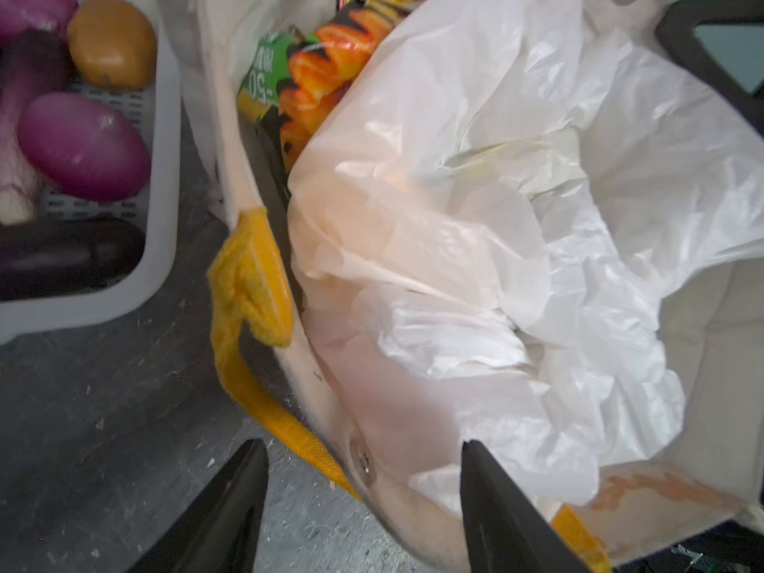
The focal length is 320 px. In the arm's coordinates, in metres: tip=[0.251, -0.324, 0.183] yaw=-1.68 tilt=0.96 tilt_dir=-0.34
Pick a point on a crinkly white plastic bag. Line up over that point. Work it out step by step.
Crinkly white plastic bag: at (541, 198)
Going straight down, the gripper lands at: (287, 452)
Gap right in the image: about 0.086 m
Gap up in the image: about 0.100 m
Image right, in the arm's axes = (cos(yaw), sin(yaw)) = (cos(-1.68), sin(-1.68)) = (-0.109, -0.994)
Image up, in the arm's axes = (-sin(yaw), cos(yaw)) = (0.994, -0.109)
Move = gap right * image right + gap up * image up = 0.086 * (-0.109, -0.994) + 0.100 * (0.994, -0.109) = (0.090, -0.096) m
Goal = tip + move = (0.251, -0.324) + (0.090, -0.096) = (0.341, -0.420) m
Length of the move = sqrt(0.090^2 + (-0.096)^2) = 0.132 m
Lined up before moving (within 0.02 m)? 0.132 >= 0.02, so no
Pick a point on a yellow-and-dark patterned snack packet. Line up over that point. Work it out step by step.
Yellow-and-dark patterned snack packet: at (323, 74)
Going straight down, the gripper lands at: (287, 452)
Gap right in the image: about -0.020 m, ignoring height (the point only appears right of the landing spot because of the viewpoint)
Gap up in the image: about 0.134 m
Image right, in the arm's axes = (cos(yaw), sin(yaw)) = (cos(-1.68), sin(-1.68)) = (-0.109, -0.994)
Image up, in the arm's axes = (-sin(yaw), cos(yaw)) = (0.994, -0.109)
Move = gap right * image right + gap up * image up = -0.020 * (-0.109, -0.994) + 0.134 * (0.994, -0.109) = (0.135, 0.005) m
Goal = tip + move = (0.251, -0.324) + (0.135, 0.005) = (0.386, -0.319) m
Length of the move = sqrt(0.135^2 + 0.005^2) = 0.135 m
Lined up before moving (within 0.02 m)? 0.135 >= 0.02, so no
